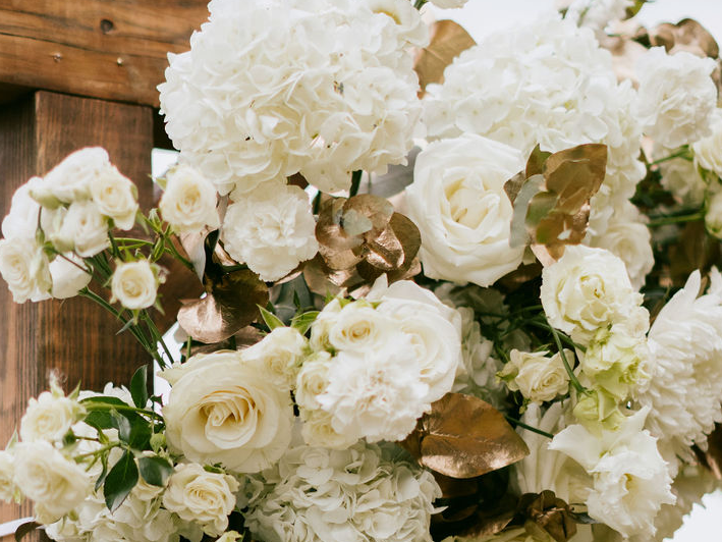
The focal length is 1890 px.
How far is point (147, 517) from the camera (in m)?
0.927
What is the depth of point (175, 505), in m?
0.909
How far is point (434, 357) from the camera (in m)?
0.898
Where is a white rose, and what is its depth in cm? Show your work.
Position in the image: (465, 209)
Endpoints: (462, 136), (468, 282)
Span in pixels = √((468 - 462)² + (282 - 136)²) = 146 px
Real span ≈ 7.5 cm
Depth = focal length × real span / span in pixels = 1890 × 7.5 / 146 = 97.1 cm
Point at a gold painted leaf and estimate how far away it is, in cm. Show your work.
Position in the image: (465, 437)
Endpoints: (407, 437), (524, 444)
Span in pixels = √((524 - 407)² + (444 - 437)²) = 117 px
Real span ≈ 5.8 cm
Depth = focal length × real span / span in pixels = 1890 × 5.8 / 117 = 93.7 cm
